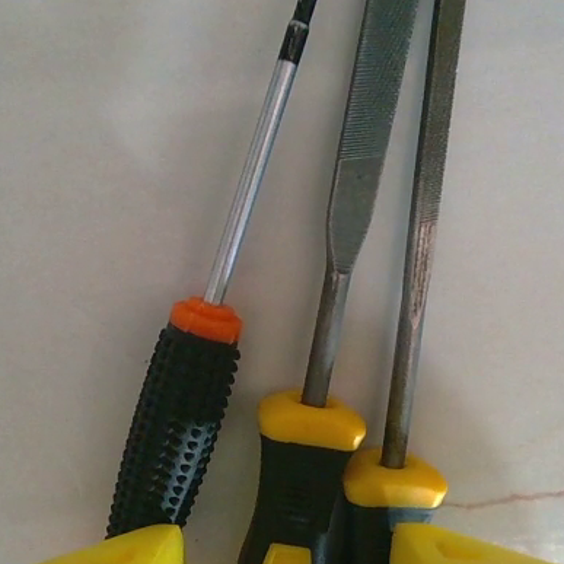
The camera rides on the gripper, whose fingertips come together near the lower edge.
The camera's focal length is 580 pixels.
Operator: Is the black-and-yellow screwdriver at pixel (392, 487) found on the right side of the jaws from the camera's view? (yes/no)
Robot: yes
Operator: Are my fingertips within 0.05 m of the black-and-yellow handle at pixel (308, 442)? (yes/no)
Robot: yes
